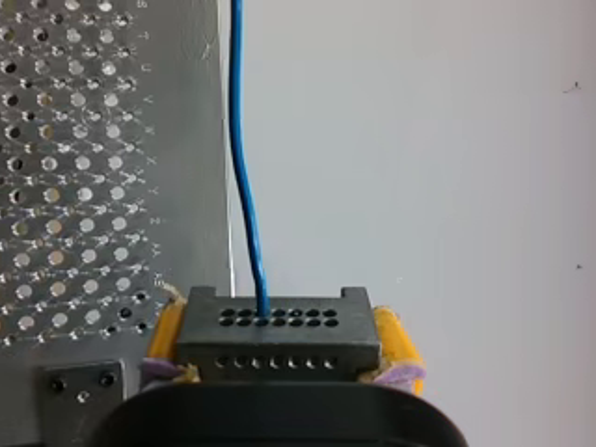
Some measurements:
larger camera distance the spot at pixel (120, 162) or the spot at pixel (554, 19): spot at pixel (554, 19)
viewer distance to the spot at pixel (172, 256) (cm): 37.2
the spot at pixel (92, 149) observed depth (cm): 35.7
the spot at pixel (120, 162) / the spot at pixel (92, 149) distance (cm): 1.9
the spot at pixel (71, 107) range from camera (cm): 35.2
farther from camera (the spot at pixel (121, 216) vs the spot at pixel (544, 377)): spot at pixel (544, 377)
